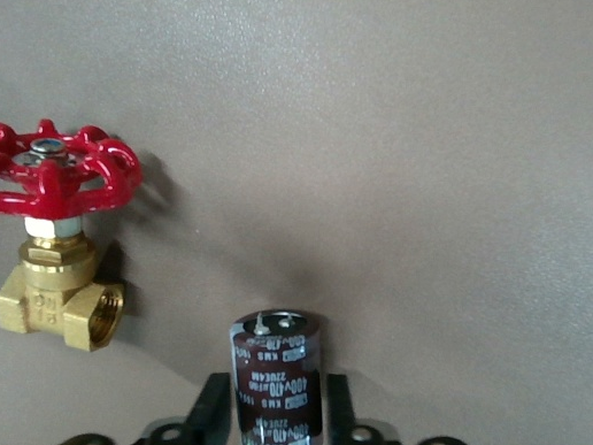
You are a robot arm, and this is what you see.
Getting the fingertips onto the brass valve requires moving 7.1 centimetres left, 6.1 centimetres up and 1.8 centimetres back.
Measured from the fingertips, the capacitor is 3.6 centimetres away.
